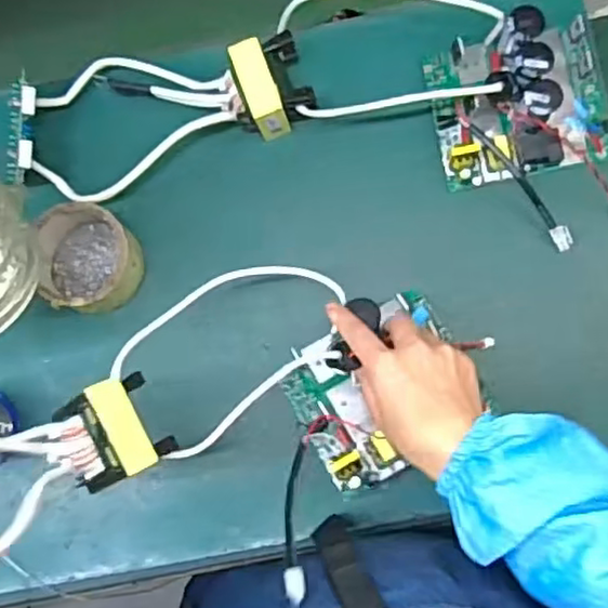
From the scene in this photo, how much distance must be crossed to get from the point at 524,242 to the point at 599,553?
0.293 m

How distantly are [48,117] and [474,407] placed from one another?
433 millimetres

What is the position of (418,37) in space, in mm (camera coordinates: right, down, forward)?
(97, -226, 620)

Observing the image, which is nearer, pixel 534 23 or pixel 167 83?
pixel 534 23

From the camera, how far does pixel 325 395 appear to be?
0.569 m

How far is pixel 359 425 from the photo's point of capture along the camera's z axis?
55.6cm

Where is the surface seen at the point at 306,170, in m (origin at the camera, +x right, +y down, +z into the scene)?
(0.002, -0.115, 0.625)

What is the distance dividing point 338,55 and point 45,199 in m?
0.278

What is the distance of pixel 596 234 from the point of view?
58.8cm

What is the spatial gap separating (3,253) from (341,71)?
1.088 ft

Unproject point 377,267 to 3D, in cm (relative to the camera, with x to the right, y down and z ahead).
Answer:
(6.4, -3.2, 63.1)

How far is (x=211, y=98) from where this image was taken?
612 mm

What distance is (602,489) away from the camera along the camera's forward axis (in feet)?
1.322

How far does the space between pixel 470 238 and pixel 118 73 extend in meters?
0.337

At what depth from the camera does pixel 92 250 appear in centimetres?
61.6

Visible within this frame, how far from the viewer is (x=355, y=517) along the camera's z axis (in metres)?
0.554

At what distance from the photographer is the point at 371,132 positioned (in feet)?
2.022

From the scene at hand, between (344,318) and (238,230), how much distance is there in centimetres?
16.2

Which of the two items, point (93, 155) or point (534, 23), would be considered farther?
point (93, 155)

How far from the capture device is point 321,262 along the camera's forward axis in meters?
0.637
